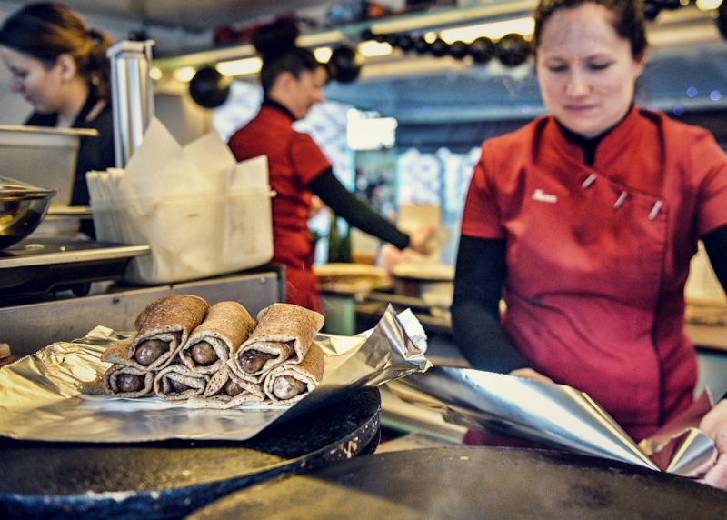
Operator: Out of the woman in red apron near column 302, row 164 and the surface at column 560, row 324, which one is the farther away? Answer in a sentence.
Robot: When the woman in red apron near column 302, row 164 and the surface at column 560, row 324 are compared by camera distance, the farther is the woman in red apron near column 302, row 164.
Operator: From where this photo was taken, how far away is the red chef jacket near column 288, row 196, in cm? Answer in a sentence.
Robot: The distance from the camera to the red chef jacket near column 288, row 196 is 264 cm.
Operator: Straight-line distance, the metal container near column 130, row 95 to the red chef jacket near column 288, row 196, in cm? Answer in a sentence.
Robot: Measured point to point, the metal container near column 130, row 95 and the red chef jacket near column 288, row 196 are 73 cm apart.
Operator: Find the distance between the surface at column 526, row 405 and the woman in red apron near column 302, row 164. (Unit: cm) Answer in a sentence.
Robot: A string stretched from the surface at column 526, row 405 to the woman in red apron near column 302, row 164 would measure 126 cm.
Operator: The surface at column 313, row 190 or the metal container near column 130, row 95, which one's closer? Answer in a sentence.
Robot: Of the metal container near column 130, row 95 and the surface at column 313, row 190, the camera is closer to the metal container near column 130, row 95.
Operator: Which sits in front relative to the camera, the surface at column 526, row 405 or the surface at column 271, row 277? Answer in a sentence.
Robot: The nearer to the camera, of the surface at column 526, row 405 and the surface at column 271, row 277, is the surface at column 526, row 405.
